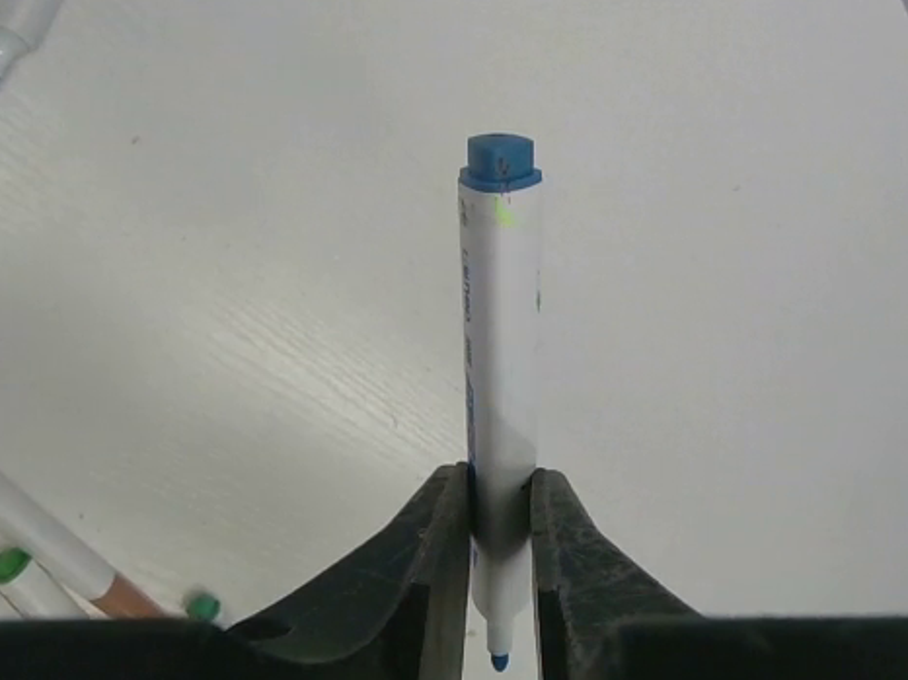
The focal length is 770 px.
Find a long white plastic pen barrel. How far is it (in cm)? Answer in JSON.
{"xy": [497, 186], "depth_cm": 10.5}
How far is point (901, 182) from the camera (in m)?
0.53
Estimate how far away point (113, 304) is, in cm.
26.3
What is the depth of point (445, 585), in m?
0.10
